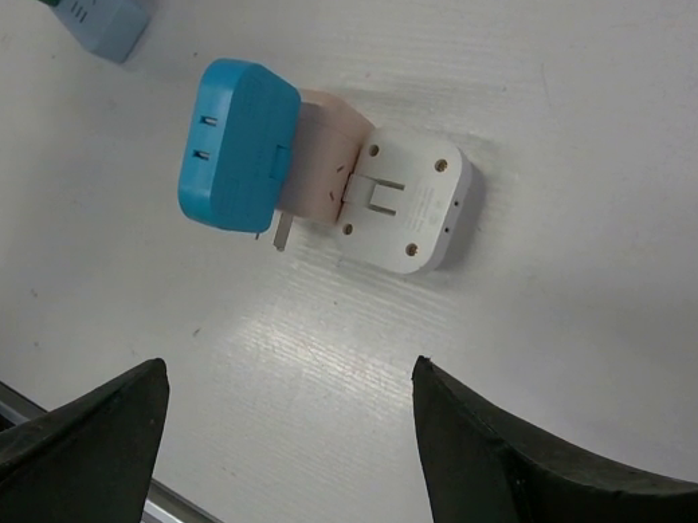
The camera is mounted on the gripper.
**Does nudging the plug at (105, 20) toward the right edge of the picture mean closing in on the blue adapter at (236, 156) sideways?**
yes

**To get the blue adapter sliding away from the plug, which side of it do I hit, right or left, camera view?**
left

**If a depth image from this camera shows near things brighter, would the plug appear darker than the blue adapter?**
yes

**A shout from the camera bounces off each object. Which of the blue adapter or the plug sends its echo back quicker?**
the blue adapter

